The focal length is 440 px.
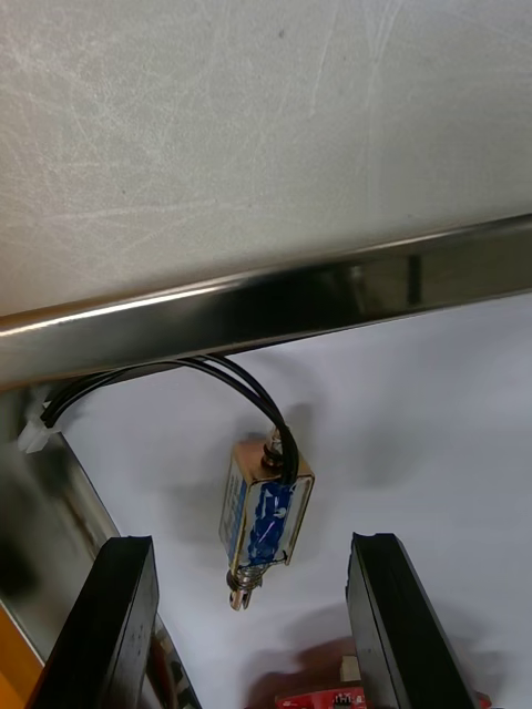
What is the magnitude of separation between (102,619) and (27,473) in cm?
3.5

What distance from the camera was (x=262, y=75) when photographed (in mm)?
79

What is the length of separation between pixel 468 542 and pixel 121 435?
0.100 m

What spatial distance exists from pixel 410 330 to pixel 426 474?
41 mm

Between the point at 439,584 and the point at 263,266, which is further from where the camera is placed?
the point at 439,584

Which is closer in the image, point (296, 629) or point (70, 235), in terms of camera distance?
point (70, 235)

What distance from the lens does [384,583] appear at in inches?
3.46

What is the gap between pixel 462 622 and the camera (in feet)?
0.447

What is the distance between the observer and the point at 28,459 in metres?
0.096

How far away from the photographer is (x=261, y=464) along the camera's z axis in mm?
97

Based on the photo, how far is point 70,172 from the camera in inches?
3.37

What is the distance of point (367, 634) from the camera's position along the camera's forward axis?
86 mm

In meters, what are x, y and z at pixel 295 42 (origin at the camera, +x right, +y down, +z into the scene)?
(0.007, -0.054, 0.077)

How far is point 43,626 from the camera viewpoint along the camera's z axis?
0.326 feet

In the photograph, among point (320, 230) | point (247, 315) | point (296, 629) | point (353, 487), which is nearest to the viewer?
point (247, 315)

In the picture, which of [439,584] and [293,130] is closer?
[293,130]

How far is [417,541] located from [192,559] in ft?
0.210

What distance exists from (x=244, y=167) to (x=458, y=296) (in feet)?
0.153

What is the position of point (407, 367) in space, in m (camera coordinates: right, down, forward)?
(0.035, 0.005, 0.100)

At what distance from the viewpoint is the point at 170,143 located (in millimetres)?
84

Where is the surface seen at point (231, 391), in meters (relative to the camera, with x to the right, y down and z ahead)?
(-0.006, 0.011, 0.102)

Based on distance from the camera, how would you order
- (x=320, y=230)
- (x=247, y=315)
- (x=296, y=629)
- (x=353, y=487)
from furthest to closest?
(x=296, y=629) > (x=353, y=487) > (x=320, y=230) > (x=247, y=315)

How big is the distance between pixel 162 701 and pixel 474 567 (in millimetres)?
106
